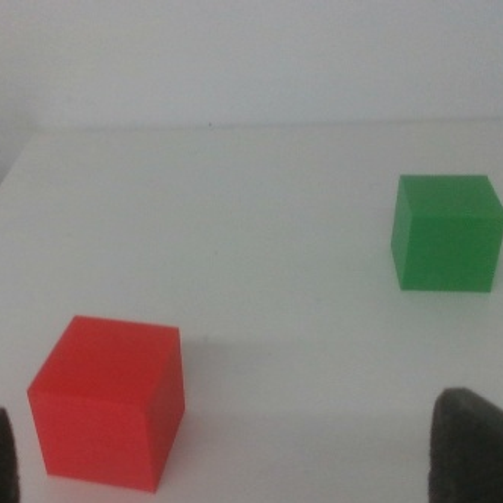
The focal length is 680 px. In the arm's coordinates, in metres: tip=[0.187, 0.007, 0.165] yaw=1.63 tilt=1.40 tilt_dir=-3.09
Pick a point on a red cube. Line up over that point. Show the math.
Red cube: at (108, 384)
Spot straight below the gripper: below the image
Offset right in the image ≈ -0.048 m
Offset up in the image ≈ 0.128 m
Image right, in the arm's axes = (cos(yaw), sin(yaw)) = (cos(1.63), sin(1.63)) = (-0.059, 0.998)
Image up, in the arm's axes = (-sin(yaw), cos(yaw)) = (-0.998, -0.059)
Move = offset right × image right + offset up × image up = -0.048 × (-0.059, 0.998) + 0.128 × (-0.998, -0.059) = (-0.125, -0.055) m
Goal = tip + move = (0.187, 0.007) + (-0.125, -0.055) = (0.062, -0.048) m
Distance to move = √((-0.125)² + (-0.055)²) = 0.137 m
Lined up already (within 0.02 m)? 0.137 ≥ 0.02, so no
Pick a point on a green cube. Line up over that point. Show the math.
Green cube: at (452, 217)
Spot straight below the gripper: below the image
Offset right in the image ≈ 0.129 m
Offset up in the image ≈ 0.247 m
Image right, in the arm's axes = (cos(yaw), sin(yaw)) = (cos(1.63), sin(1.63)) = (-0.059, 0.998)
Image up, in the arm's axes = (-sin(yaw), cos(yaw)) = (-0.998, -0.059)
Move = offset right × image right + offset up × image up = 0.129 × (-0.059, 0.998) + 0.247 × (-0.998, -0.059) = (-0.254, 0.114) m
Goal = tip + move = (0.187, 0.007) + (-0.254, 0.114) = (-0.067, 0.121) m
Distance to move = √((-0.254)² + 0.114²) = 0.278 m
Lined up already (within 0.02 m)? 0.278 ≥ 0.02, so no
